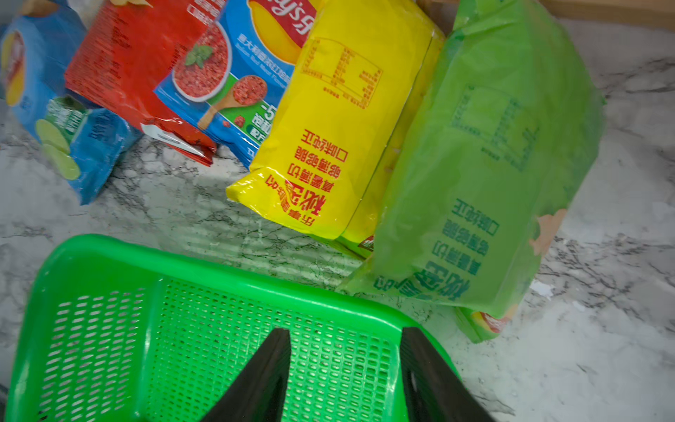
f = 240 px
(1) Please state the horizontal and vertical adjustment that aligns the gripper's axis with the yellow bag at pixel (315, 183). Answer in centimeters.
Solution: You'd move 1.8 centimeters left and 3.0 centimeters up.
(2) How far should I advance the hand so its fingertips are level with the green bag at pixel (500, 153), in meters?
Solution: About 0.062 meters, forward only.
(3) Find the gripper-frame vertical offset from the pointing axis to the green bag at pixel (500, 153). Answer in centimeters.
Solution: It's 5.7 centimeters up in the gripper's frame.
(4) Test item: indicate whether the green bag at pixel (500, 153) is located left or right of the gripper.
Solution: right
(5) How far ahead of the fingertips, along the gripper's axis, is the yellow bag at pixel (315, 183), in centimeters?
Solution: Roughly 9.0 centimeters.
